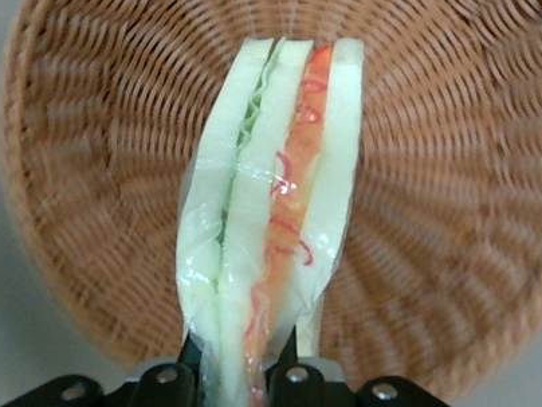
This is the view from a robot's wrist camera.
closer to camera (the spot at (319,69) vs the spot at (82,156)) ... The spot at (319,69).
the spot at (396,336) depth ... 29.1 cm.
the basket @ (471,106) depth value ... 26.5 cm.
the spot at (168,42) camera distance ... 28.1 cm.
